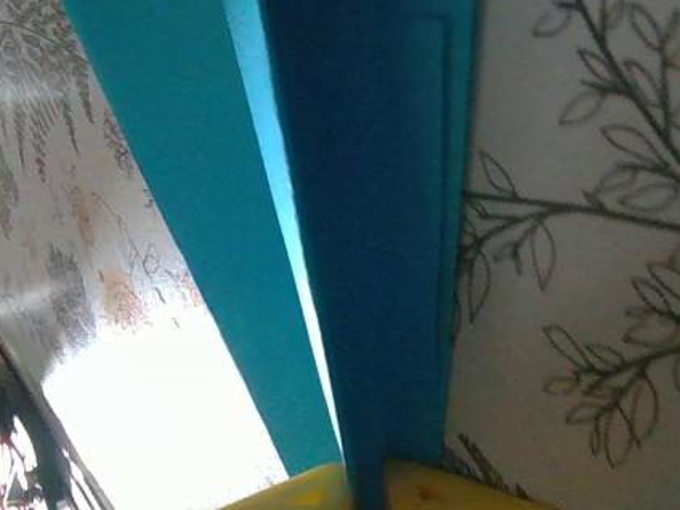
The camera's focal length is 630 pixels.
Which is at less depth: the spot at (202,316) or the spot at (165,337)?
spot at (202,316)
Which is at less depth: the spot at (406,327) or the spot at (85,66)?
spot at (406,327)
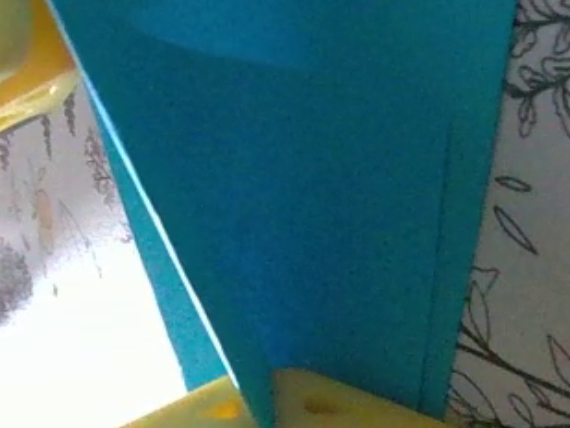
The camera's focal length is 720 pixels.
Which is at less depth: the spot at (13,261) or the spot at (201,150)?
spot at (201,150)
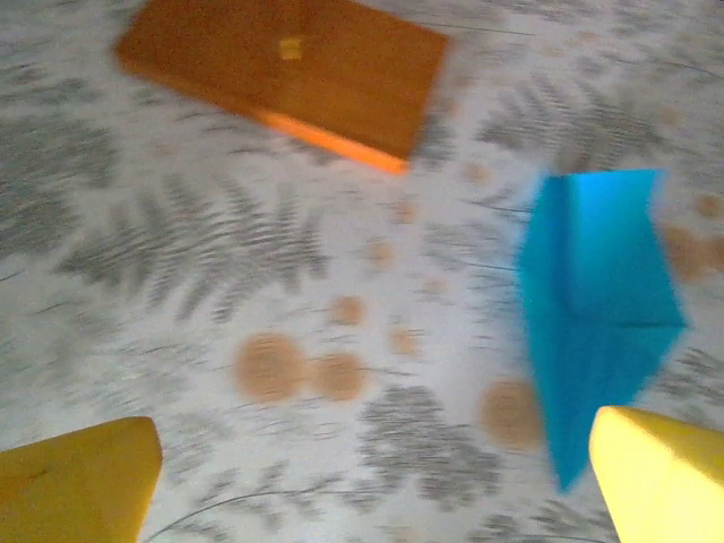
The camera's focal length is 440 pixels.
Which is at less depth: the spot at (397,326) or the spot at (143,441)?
spot at (143,441)
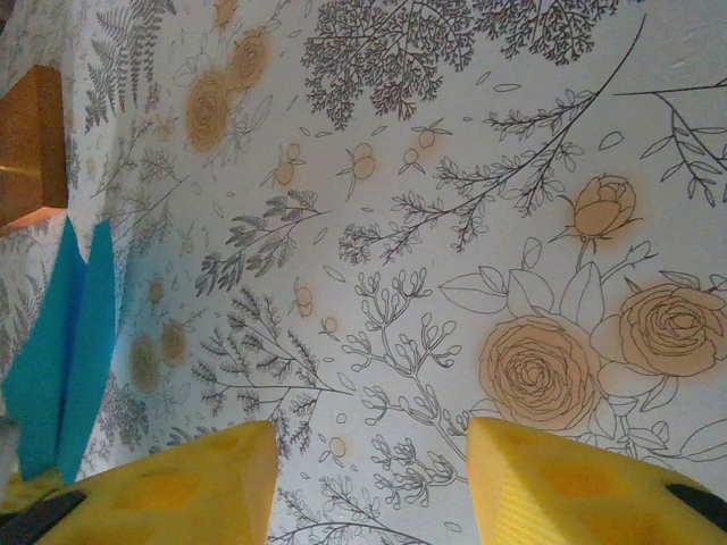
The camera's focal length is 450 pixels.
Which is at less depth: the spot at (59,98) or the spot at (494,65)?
spot at (494,65)
